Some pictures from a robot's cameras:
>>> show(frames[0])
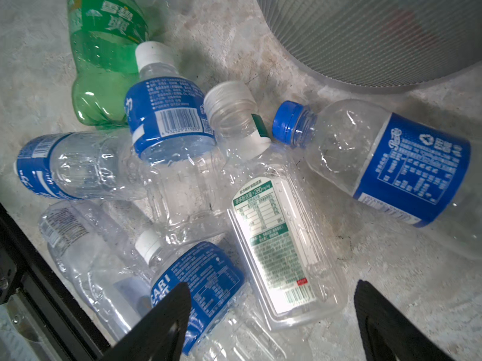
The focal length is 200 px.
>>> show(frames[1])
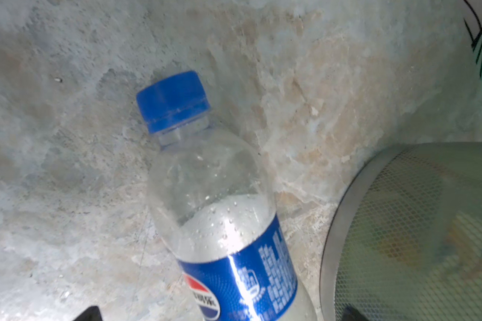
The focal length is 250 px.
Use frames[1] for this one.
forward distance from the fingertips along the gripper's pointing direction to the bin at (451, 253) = 0.054 m
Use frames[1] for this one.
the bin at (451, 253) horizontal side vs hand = right
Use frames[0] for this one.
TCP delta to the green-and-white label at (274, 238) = right by 0.004 m / up by 0.001 m / forward by 0.033 m
